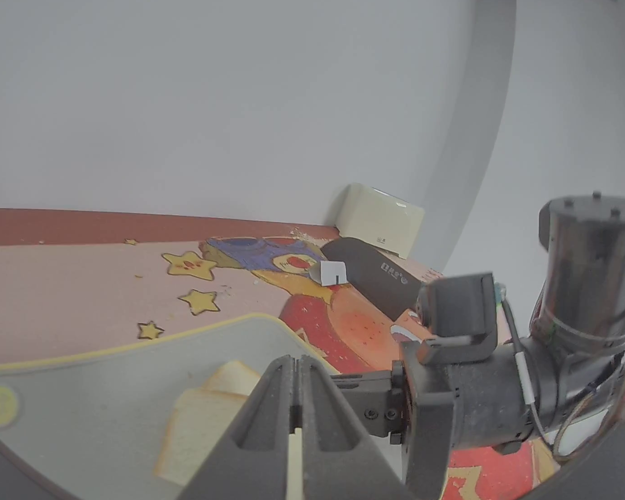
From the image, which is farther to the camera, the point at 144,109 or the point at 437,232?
the point at 437,232

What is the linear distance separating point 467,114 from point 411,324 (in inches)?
56.40

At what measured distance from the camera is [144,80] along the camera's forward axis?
0.721 feet

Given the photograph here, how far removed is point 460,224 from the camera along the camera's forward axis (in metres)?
1.211

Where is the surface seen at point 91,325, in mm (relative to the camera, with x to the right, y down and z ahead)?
(-149, 54, 117)

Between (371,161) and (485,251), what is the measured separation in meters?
0.874

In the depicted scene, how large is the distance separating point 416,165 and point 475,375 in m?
1.095

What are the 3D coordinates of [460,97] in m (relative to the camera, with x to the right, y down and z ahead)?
(0.906, -0.888, 1.134)

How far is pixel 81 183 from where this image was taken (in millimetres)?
218

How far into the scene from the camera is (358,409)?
0.108 metres

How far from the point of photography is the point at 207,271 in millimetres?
244

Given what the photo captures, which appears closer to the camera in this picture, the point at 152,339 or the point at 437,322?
the point at 437,322

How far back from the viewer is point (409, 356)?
11.9 cm

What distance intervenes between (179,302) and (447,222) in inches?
55.40

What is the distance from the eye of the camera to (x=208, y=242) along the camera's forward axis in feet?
1.027

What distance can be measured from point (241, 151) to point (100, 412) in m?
0.408

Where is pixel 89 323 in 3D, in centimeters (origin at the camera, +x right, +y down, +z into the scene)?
(-15.1, 5.3, 11.7)

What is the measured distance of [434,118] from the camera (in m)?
0.971

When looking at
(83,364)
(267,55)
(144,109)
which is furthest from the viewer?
(267,55)

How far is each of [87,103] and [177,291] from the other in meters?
0.267

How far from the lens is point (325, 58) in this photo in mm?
416

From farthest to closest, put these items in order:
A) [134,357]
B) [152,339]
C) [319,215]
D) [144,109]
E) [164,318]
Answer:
[319,215], [144,109], [164,318], [152,339], [134,357]
